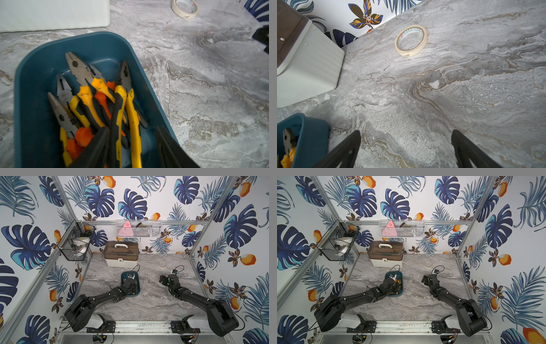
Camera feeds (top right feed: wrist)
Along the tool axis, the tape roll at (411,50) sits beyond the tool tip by 19.5 cm.
